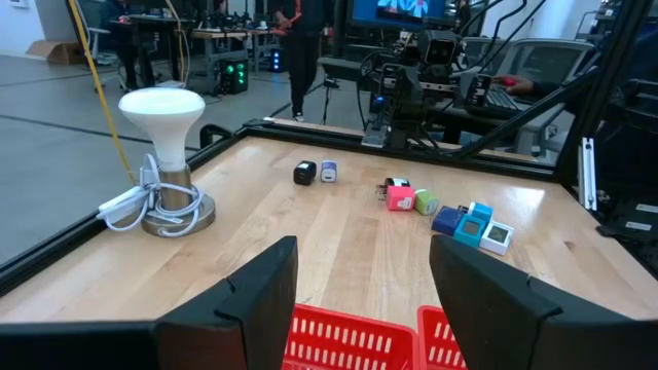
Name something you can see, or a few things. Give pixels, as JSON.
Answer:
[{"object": "person", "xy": [305, 42]}]

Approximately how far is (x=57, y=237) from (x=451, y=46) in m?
0.625

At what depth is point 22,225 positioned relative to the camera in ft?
5.681

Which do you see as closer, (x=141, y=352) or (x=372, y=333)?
(x=141, y=352)

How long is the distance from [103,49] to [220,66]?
1299 millimetres

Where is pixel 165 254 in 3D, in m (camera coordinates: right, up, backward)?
(-0.202, -0.080, -0.402)

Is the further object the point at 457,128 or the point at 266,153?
the point at 457,128

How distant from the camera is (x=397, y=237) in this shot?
47.7cm

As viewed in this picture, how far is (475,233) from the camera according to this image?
0.475 meters

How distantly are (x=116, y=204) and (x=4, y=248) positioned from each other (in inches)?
68.52

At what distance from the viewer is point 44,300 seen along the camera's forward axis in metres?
0.324

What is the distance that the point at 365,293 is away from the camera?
37.2 centimetres

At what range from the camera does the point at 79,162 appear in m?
2.453

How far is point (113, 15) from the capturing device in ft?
11.942

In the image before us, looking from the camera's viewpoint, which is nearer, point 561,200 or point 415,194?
point 415,194

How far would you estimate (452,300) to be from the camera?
9.0 centimetres

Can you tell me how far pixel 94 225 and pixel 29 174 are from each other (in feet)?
8.244

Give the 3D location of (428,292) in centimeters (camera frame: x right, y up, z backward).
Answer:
(11.1, -12.0, -38.2)
